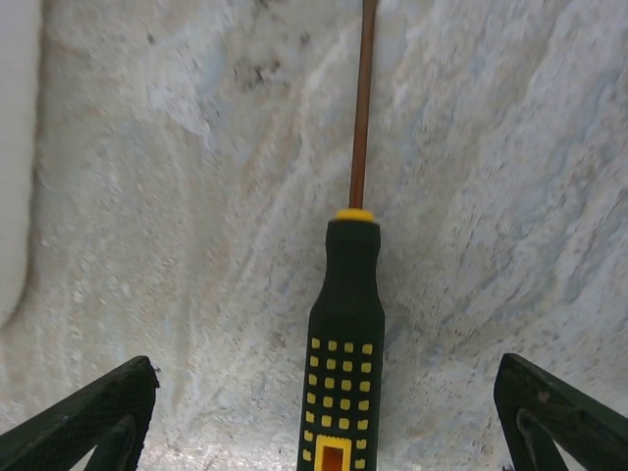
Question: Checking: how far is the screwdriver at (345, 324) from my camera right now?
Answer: The estimated depth of the screwdriver at (345, 324) from the camera is 0.119 meters.

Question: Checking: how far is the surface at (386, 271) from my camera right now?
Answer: The estimated depth of the surface at (386, 271) from the camera is 0.141 meters.

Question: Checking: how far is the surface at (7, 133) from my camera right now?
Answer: The estimated depth of the surface at (7, 133) from the camera is 0.156 meters.

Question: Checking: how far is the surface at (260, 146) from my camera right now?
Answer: The estimated depth of the surface at (260, 146) from the camera is 0.153 meters.

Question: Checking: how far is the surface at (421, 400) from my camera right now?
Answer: The estimated depth of the surface at (421, 400) from the camera is 0.136 meters.

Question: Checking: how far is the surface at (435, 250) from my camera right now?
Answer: The estimated depth of the surface at (435, 250) from the camera is 0.139 meters.

